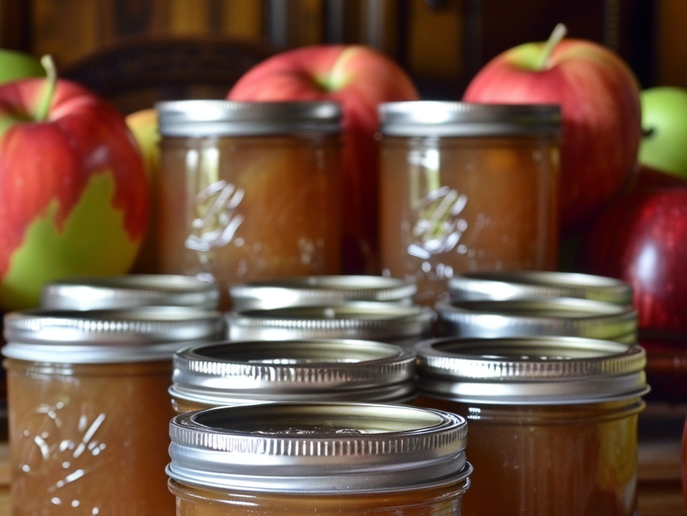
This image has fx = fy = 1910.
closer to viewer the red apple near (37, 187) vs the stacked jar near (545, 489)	The stacked jar
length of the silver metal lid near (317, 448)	3 inches
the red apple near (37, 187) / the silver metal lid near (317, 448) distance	9 inches
